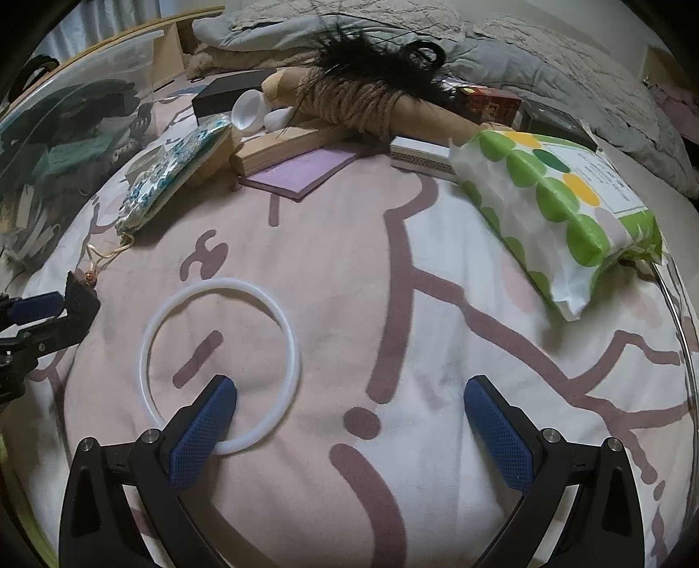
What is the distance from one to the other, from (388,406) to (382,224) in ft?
0.319

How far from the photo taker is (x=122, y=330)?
11.0cm

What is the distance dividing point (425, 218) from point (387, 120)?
0.305ft

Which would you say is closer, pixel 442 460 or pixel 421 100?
pixel 442 460

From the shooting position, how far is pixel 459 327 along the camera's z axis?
11.2 cm

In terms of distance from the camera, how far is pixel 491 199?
0.139m

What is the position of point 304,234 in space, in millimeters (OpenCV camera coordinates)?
(-26, -36, 144)

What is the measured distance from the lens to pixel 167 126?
0.320 metres

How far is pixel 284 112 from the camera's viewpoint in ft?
0.694

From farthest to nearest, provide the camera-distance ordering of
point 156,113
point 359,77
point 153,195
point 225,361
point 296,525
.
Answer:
point 156,113 > point 359,77 > point 153,195 > point 225,361 > point 296,525

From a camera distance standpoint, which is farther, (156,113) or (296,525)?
(156,113)

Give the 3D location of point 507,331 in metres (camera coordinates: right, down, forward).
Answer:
(0.072, 0.014, 0.110)

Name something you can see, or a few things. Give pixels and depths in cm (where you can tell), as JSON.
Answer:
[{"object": "white plastic ring", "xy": [293, 345]}, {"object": "purple notebook", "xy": [302, 171], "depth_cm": 18.1}, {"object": "green-dotted packet", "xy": [554, 206], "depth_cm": 9.7}]

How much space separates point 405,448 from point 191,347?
0.101 metres

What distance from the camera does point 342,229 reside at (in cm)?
14.6

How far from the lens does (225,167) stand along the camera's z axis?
19.2 cm

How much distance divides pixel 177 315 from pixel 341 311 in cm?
8.4

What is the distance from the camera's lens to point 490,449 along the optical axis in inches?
3.00
